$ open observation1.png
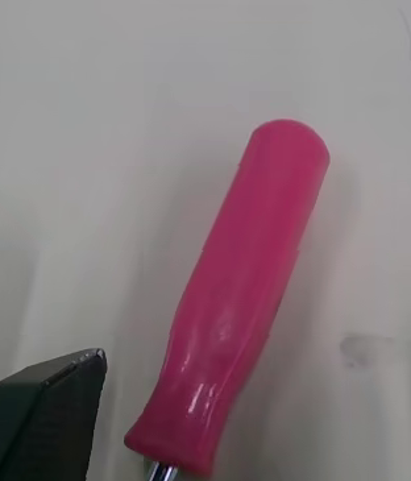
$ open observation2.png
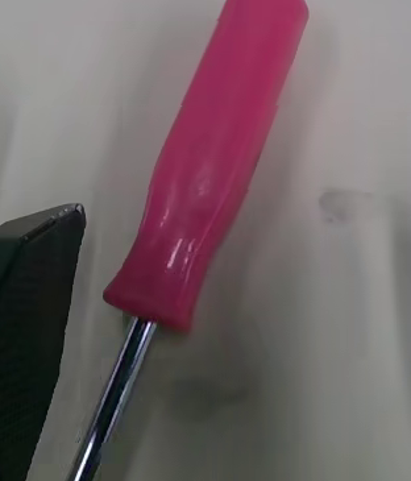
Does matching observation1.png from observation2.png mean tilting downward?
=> no
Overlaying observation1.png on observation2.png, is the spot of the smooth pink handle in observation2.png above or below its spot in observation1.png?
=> above
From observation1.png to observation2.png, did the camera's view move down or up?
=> down
